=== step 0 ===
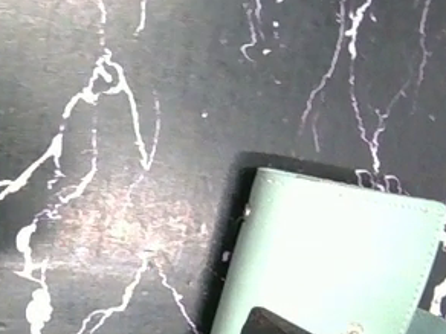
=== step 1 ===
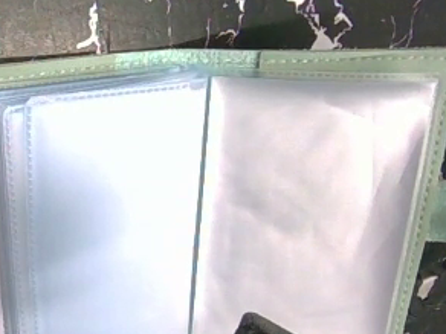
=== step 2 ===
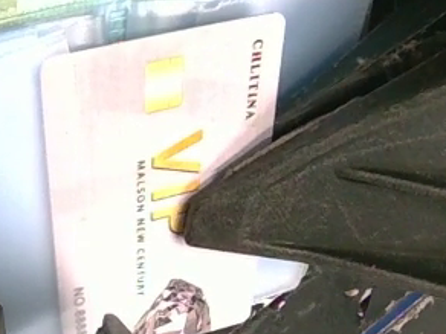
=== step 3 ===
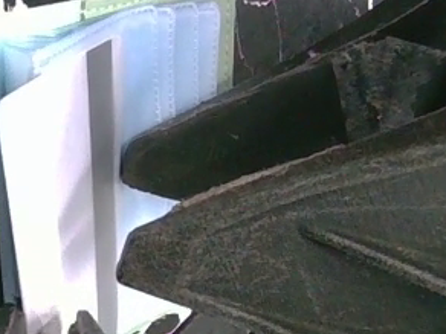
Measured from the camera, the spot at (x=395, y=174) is 4.8 inches away.
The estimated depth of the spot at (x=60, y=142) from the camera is 5.6 inches.
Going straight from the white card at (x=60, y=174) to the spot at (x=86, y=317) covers 1.4 inches.
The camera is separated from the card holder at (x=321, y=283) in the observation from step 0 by 9.6 inches.
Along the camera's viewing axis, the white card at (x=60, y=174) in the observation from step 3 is 5.7 inches out.
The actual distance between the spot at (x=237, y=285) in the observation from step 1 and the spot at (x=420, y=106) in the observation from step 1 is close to 2.9 inches.
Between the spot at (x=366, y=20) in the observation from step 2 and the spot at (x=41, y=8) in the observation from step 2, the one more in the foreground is the spot at (x=41, y=8) in the observation from step 2.
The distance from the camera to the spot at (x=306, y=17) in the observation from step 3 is 9.5 inches.
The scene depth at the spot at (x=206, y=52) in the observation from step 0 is 9.0 inches.
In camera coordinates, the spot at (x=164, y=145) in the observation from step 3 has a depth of 6.7 inches.
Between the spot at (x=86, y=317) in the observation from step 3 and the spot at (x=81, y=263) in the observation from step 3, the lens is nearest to the spot at (x=86, y=317) in the observation from step 3.
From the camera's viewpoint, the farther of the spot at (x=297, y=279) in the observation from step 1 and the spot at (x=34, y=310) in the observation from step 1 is the spot at (x=297, y=279) in the observation from step 1.
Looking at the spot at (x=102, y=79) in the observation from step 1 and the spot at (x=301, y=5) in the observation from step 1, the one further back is the spot at (x=301, y=5) in the observation from step 1.
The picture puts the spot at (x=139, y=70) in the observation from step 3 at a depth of 6.7 inches.
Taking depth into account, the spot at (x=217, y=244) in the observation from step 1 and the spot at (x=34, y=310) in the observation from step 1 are 2.5 inches apart.
